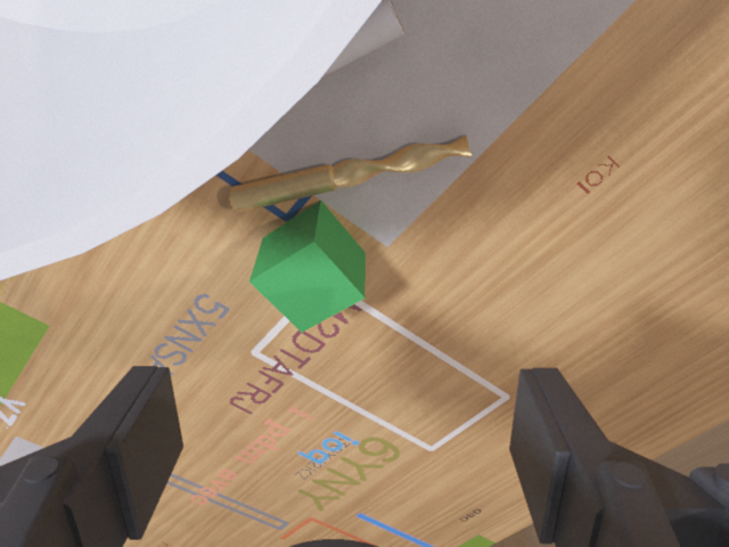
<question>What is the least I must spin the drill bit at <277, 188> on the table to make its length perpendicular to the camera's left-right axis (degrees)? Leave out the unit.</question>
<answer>75</answer>
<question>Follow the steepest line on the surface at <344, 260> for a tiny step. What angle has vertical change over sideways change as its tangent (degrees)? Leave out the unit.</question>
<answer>90</answer>
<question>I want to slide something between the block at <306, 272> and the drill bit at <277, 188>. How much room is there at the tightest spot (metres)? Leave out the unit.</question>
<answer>0.005</answer>
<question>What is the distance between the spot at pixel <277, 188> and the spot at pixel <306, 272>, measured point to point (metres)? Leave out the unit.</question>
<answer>0.029</answer>
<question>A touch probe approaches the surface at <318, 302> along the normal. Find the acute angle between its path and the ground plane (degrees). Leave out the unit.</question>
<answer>90</answer>
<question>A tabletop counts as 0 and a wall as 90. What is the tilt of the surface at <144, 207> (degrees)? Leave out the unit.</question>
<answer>0</answer>
